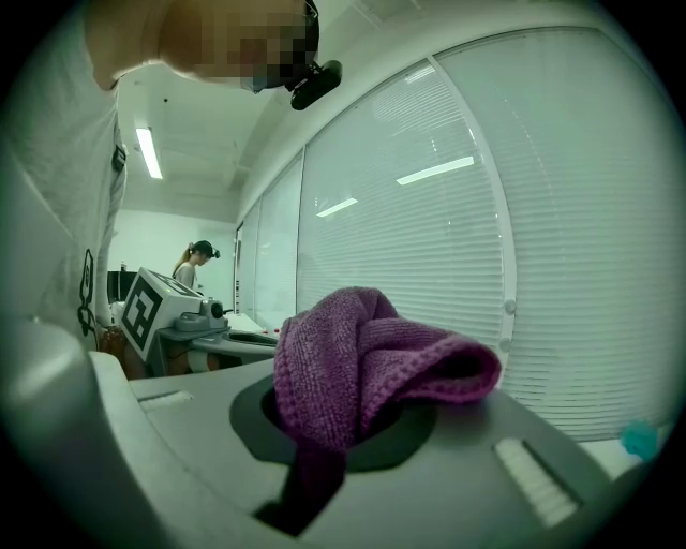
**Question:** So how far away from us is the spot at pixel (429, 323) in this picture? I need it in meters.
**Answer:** about 0.51 m

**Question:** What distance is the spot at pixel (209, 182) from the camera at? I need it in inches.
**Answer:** about 117 in

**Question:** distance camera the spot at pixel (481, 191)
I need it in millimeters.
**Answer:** about 390 mm

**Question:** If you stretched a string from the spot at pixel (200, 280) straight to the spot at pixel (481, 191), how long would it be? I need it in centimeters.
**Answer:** about 444 cm

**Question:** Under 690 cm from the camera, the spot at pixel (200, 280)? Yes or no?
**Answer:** yes

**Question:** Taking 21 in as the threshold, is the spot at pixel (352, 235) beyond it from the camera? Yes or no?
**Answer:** yes

